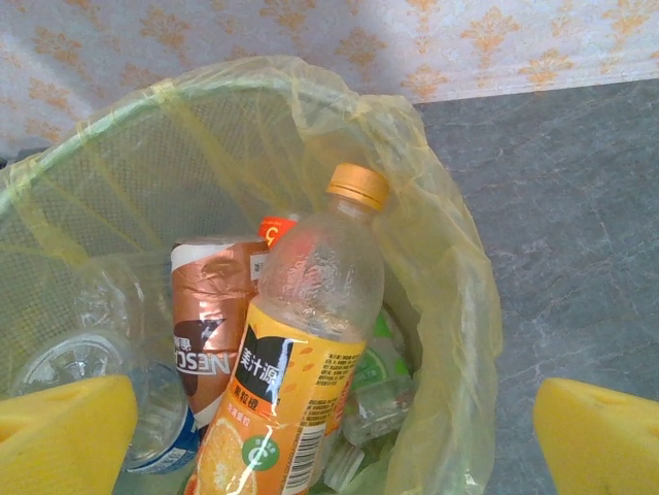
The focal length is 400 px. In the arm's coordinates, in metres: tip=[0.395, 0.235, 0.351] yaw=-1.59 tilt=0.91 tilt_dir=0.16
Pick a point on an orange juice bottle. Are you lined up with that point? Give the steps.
Orange juice bottle: pixel (312, 314)
Where the gripper would land if it went straight down: (401, 421)
Error right in the picture ≈ -0.029 m
Error up in the picture ≈ 0.042 m
Picture right, in the arm's axes = (cos(yaw), sin(yaw)) = (cos(-1.59), sin(-1.59)) = (-0.019, -1.000)
Picture up, in the arm's axes = (-sin(yaw), cos(yaw)) = (1.000, -0.019)
Move = error right × picture right + error up × picture up = -0.029 × (-0.019, -1.000) + 0.042 × (1.000, -0.019) = (0.043, 0.028) m
Goal = tip + move = (0.395, 0.235) + (0.043, 0.028) = (0.438, 0.263) m
Length of the move = √(0.043² + 0.028²) = 0.051 m
Lined up (within 0.02 m)? 0.051 ≥ 0.02, so no
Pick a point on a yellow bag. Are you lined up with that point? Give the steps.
Yellow bag: pixel (222, 144)
Where the gripper would land if it went straight down: (401, 421)
Error right in the picture ≈ -0.093 m
Error up in the picture ≈ 0.158 m
Picture right, in the arm's axes = (cos(yaw), sin(yaw)) = (cos(-1.59), sin(-1.59)) = (-0.019, -1.000)
Picture up, in the arm's axes = (-sin(yaw), cos(yaw)) = (1.000, -0.019)
Move = error right × picture right + error up × picture up = -0.093 × (-0.019, -1.000) + 0.158 × (1.000, -0.019) = (0.160, 0.090) m
Goal = tip + move = (0.395, 0.235) + (0.160, 0.090) = (0.555, 0.325) m
Length of the move = √(0.160² + 0.090²) = 0.184 m
Lined up (within 0.02 m)? 0.184 ≥ 0.02, so no
